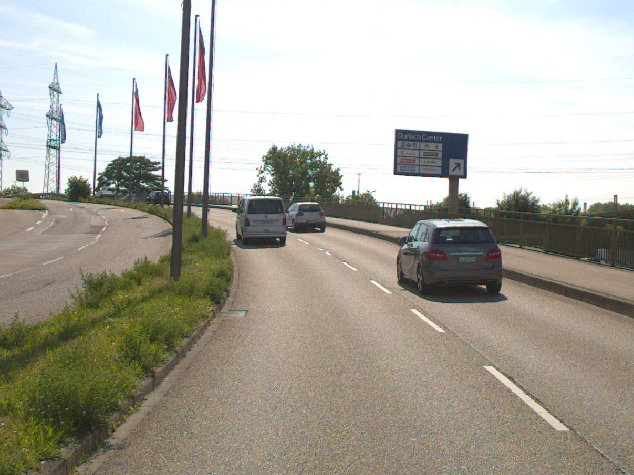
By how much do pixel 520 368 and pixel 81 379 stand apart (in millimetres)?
5093

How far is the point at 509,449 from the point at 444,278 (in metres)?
11.0

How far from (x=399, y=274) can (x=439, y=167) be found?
668 inches

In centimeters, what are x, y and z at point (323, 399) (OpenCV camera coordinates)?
(6, 140, 768)

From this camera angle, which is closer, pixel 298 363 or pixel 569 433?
pixel 569 433

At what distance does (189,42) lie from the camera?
16.9m

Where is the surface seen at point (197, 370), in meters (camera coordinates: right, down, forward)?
(-1.31, 1.39, 9.37)

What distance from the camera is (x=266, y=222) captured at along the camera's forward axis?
116ft

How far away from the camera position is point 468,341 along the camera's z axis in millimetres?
11482

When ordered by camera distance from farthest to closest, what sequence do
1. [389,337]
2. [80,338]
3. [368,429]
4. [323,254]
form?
[323,254] > [389,337] > [80,338] > [368,429]

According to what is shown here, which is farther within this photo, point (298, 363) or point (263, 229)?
point (263, 229)

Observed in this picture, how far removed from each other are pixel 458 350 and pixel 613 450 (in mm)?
4740

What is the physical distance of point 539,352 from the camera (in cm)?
1042

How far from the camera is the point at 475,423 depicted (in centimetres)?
678

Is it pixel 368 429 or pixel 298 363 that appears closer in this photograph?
pixel 368 429

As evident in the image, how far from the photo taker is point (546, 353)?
10432 mm

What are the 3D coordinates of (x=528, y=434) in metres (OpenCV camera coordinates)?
(1.62, 1.44, 6.43)

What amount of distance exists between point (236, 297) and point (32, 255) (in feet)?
40.6

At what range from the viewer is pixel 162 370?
867cm

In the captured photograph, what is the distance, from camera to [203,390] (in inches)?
319

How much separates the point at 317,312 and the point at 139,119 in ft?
218

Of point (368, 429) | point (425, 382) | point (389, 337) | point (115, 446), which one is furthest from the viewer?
point (389, 337)

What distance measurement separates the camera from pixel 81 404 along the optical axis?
621 cm
